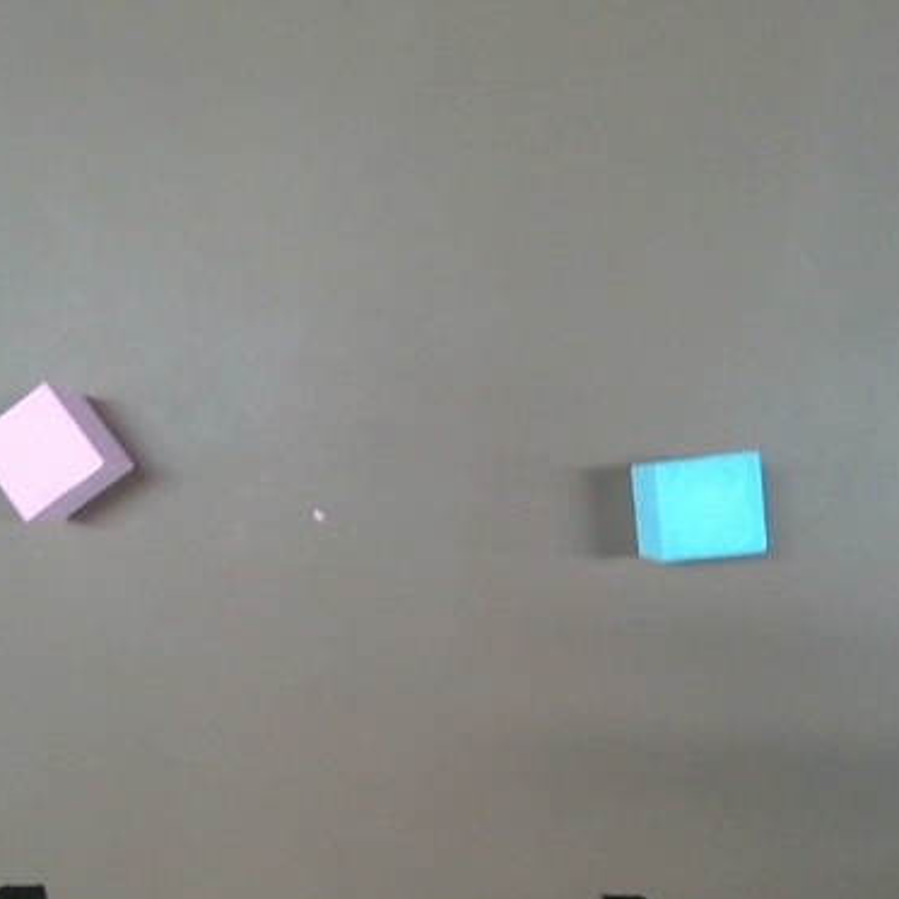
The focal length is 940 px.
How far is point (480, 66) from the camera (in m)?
0.588
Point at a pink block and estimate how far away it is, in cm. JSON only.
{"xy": [51, 456], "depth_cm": 56.7}
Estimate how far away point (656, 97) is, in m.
0.587
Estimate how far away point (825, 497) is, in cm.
60.7
